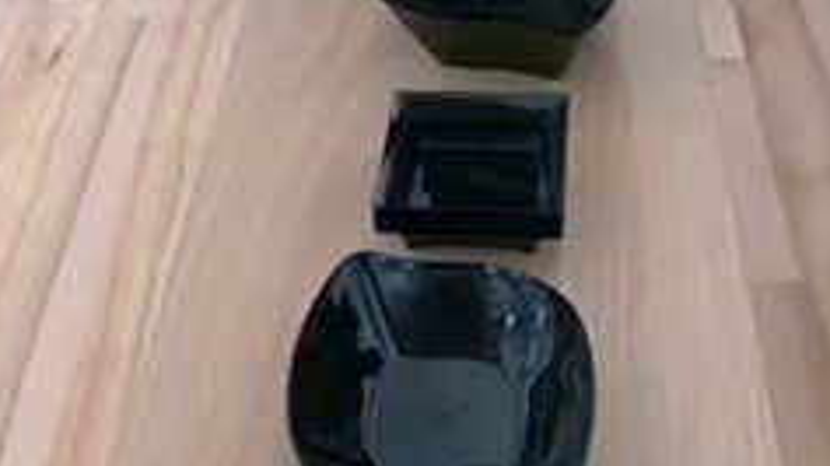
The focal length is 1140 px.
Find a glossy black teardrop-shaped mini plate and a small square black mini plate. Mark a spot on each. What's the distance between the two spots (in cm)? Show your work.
Glossy black teardrop-shaped mini plate: at (439, 369), depth ≈ 32.2 cm
Small square black mini plate: at (471, 183), depth ≈ 38.0 cm
Offset in the image plane ≈ 6.1 cm
Depth offset = 38.0 - 32.2 = 5.8 cm
Straight-line distance = √(offset in the image plane² + depth offset²) = √(6.1² + 5.8²) = 8.4 cm
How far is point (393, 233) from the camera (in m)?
0.376
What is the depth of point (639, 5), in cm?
48.2
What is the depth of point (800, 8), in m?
0.736
